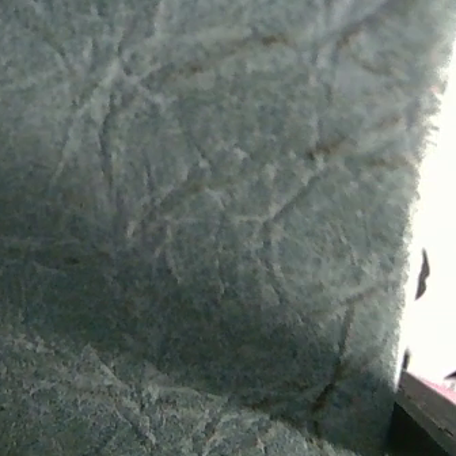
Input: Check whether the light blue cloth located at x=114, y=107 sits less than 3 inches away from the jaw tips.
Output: Yes.
